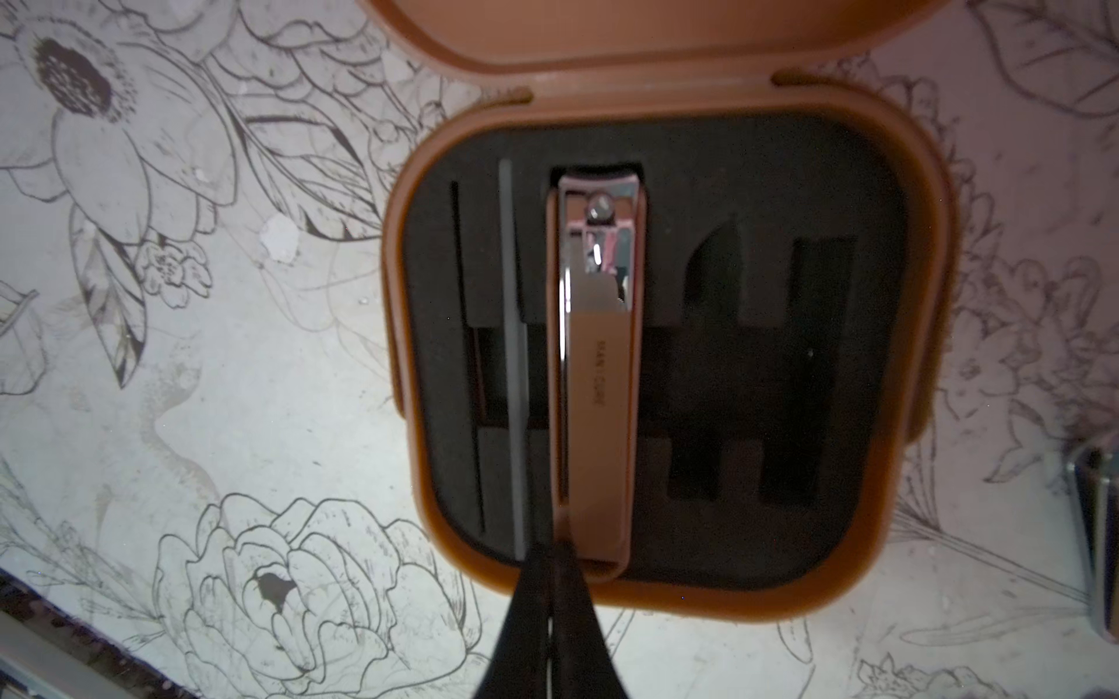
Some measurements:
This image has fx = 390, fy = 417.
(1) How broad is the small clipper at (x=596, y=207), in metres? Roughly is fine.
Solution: Somewhere near 0.02 m.
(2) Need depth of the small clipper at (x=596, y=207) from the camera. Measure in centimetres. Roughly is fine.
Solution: 8 cm.
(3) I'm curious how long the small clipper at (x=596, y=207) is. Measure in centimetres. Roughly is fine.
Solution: Estimated 9 cm.
